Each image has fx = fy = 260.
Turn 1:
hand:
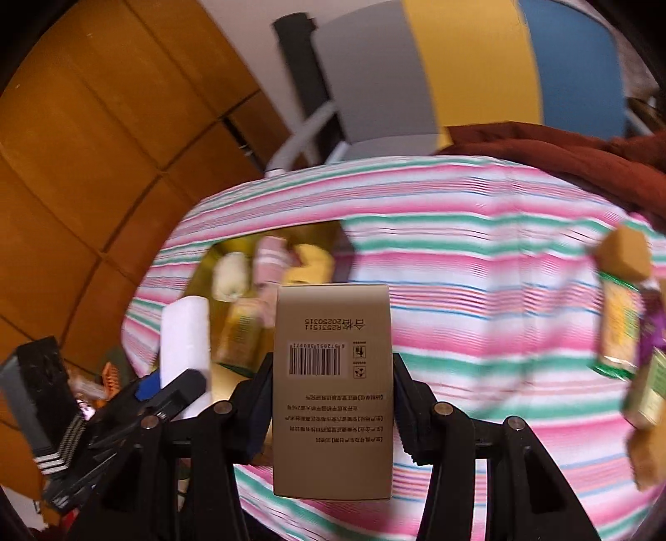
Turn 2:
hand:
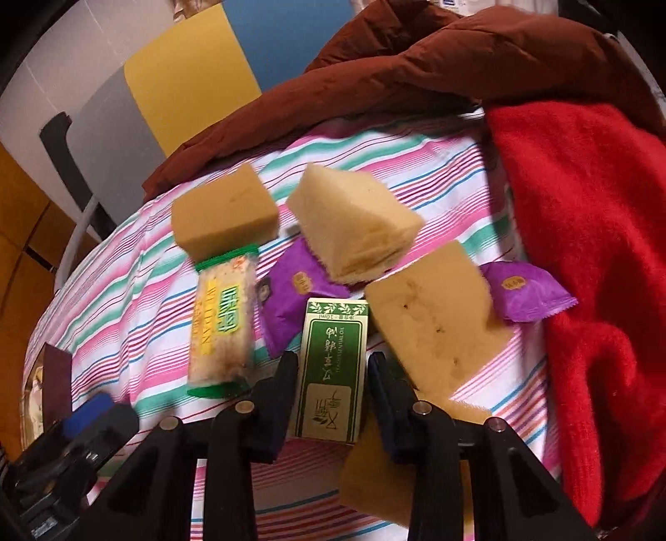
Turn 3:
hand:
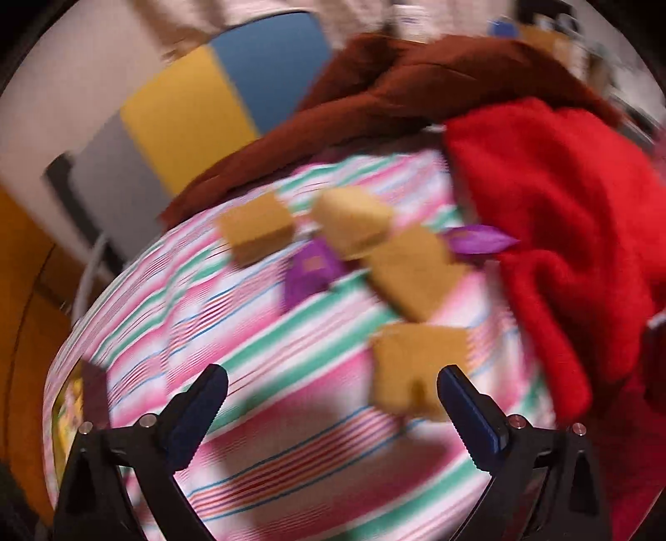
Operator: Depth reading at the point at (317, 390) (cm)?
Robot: 18.7
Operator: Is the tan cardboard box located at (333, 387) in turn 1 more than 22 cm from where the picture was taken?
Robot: Nope
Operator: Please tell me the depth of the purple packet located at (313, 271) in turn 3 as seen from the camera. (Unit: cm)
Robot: 21.2
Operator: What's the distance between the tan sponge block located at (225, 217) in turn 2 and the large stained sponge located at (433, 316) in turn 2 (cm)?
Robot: 15.0
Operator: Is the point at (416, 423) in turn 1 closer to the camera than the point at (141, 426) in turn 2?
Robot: Yep
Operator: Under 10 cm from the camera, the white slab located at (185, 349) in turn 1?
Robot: Nope
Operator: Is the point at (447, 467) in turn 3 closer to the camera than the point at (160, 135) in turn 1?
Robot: Yep
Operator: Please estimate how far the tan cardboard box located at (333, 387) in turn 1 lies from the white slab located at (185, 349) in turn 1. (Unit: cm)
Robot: 12.0
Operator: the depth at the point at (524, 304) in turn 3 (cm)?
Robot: 14.7
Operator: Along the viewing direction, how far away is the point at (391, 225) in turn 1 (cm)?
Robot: 32.0
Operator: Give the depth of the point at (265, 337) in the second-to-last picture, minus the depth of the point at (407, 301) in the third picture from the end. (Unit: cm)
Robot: -10.0
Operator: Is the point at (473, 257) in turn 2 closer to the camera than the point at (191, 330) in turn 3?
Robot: Yep
